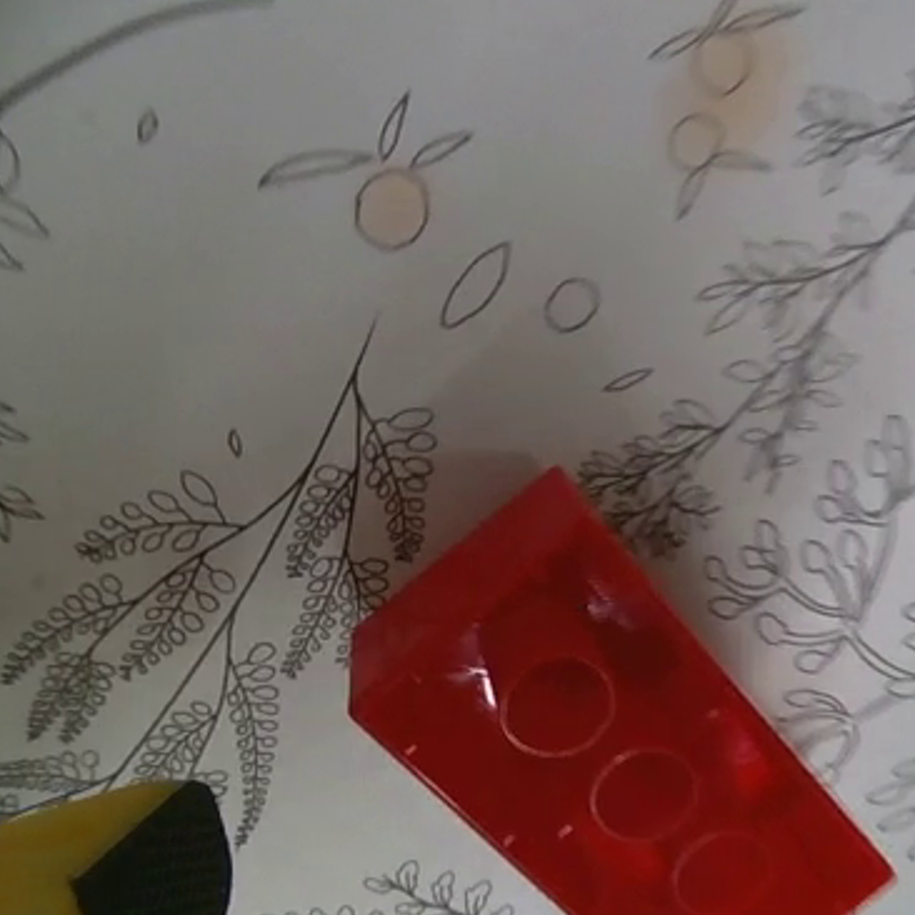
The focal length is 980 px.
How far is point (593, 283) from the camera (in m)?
0.113
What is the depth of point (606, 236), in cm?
11.2
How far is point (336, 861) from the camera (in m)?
0.128
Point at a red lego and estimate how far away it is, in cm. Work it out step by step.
Position in the image: (616, 786)
Endpoints: (504, 853), (723, 671)
Size in the image = sqrt((723 - 504)**2 + (853 - 671)**2) = 285 px
Physical size ~ 3.1 cm
Depth = focal length * physical size / size in the image = 980 * 3.1 / 285 = 10.7 cm
